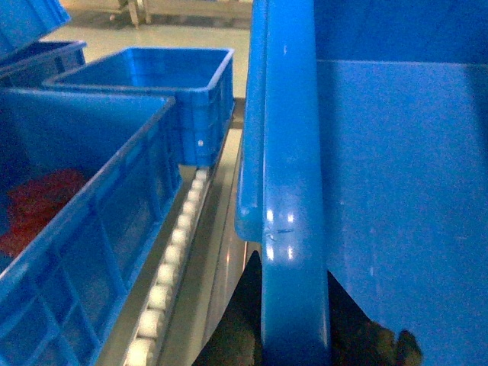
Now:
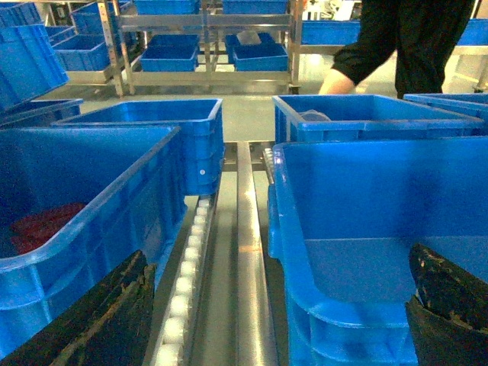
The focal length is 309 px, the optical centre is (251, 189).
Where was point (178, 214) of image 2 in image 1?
[170, 191]
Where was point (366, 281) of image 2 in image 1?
hidden
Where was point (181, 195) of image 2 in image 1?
[175, 169]
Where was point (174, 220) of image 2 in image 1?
[164, 198]
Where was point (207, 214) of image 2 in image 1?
[203, 188]
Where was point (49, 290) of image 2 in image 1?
out of view
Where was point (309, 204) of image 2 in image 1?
hidden
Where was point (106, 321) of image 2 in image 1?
on the gripper
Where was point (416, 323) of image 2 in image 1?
on the gripper
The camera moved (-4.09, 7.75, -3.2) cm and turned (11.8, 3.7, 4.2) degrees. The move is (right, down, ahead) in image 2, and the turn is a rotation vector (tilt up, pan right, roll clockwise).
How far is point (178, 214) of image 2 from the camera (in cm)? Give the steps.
Match in image 1: (170, 191)
Lens distortion: small
Corrected for the turn = (170, 191) rotated by (-11.8, -3.7, -4.2) degrees = (149, 263)
Disparity in y = 263 - 214 = 49 px
Pixels from centre = 263 - 189 = 74 px
Depth = (focal length × move down - pixels from centre × move ahead) / disparity = (309 × 7.75 - 74 × (-3.2)) / 49 = (2394.75 - (-236.8)) / 49 = 2631.55 / 49 = 53.7 cm
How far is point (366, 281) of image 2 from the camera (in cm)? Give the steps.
Match in image 1: hidden, so can't triangulate
Depth ≈ 40.5 cm
